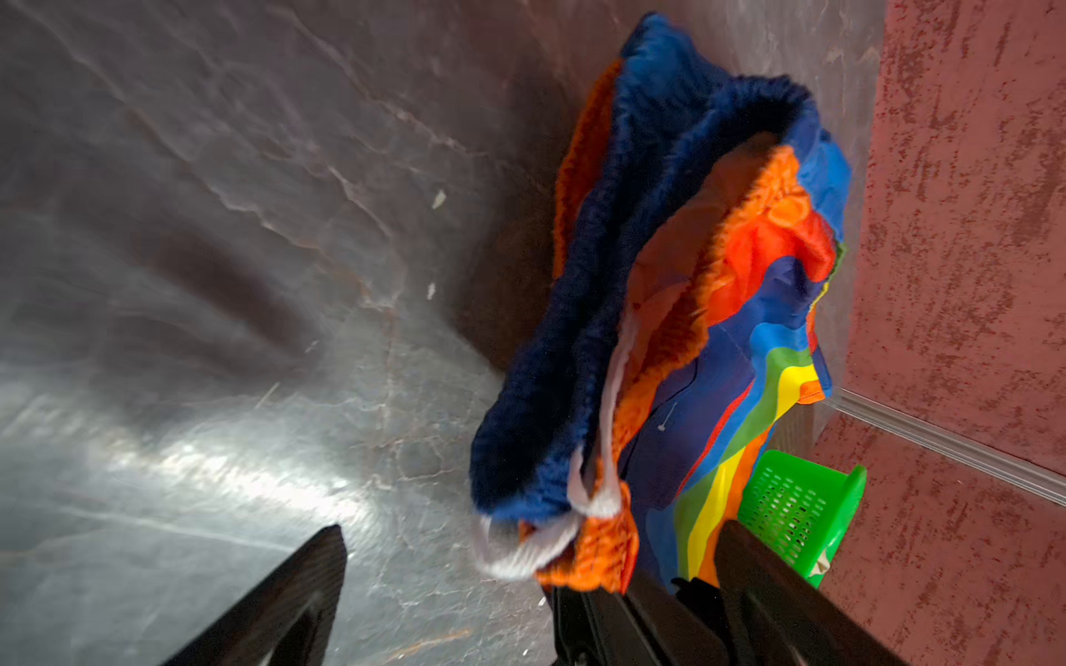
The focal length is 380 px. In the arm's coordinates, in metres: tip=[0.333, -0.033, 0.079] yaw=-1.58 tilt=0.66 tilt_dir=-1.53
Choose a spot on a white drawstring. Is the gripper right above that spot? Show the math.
White drawstring: at (531, 554)
Going straight down, the gripper lands at: (476, 485)
Gap right in the picture: about 0.005 m
Gap up in the picture: about -0.011 m
Picture right, in the arm's axes = (cos(yaw), sin(yaw)) = (cos(-1.58), sin(-1.58)) = (-0.009, -1.000)
Picture up, in the arm's axes = (-sin(yaw), cos(yaw)) = (1.000, -0.009)
Move = gap right * picture right + gap up * picture up = 0.005 * (-0.009, -1.000) + (-0.011) * (1.000, -0.009) = (-0.011, -0.005) m
Goal = tip + move = (0.333, -0.033) + (-0.011, -0.005) = (0.322, -0.038) m
Length of the move = sqrt((-0.011)^2 + (-0.005)^2) = 0.012 m
Lined up (within 0.02 m)? 0.012 < 0.02, so yes
